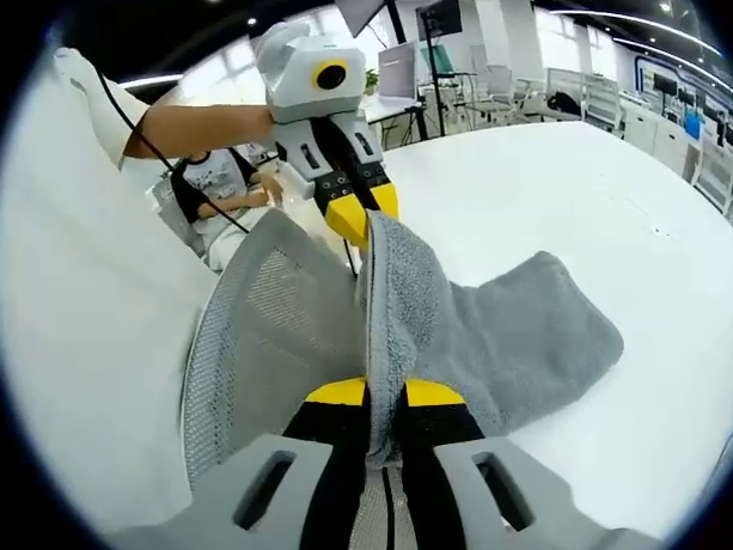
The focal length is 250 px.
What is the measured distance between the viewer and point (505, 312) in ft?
0.872

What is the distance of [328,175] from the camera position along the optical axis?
17.7 cm

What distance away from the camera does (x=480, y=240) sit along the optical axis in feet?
1.244

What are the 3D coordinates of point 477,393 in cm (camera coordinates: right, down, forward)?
(10.6, 11.6, 20.9)

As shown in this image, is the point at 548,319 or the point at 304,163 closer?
the point at 304,163

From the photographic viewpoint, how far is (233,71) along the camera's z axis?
2.843m

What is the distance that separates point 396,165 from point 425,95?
175.9cm

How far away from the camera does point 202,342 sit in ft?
0.547

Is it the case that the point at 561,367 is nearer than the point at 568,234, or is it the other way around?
the point at 561,367

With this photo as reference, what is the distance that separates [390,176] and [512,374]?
1.812 ft

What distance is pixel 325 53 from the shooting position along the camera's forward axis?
0.127 metres

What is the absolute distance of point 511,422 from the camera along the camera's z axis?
0.187 metres

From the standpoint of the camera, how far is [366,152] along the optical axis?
198mm

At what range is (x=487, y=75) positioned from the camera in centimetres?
242.0

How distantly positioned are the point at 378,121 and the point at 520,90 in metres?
3.328

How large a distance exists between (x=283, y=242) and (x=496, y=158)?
1.938ft

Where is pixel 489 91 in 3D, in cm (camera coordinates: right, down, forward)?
(167.2, -252.4, 250.3)

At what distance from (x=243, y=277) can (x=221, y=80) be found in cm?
488.4

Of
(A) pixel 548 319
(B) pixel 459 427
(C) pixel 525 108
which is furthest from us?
(C) pixel 525 108

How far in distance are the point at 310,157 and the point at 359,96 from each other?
0.068 m

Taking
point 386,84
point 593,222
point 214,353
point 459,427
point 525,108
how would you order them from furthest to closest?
point 525,108, point 386,84, point 593,222, point 214,353, point 459,427

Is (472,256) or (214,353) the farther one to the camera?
(472,256)

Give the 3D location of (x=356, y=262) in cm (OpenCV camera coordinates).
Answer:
(-1.6, -2.1, 42.7)
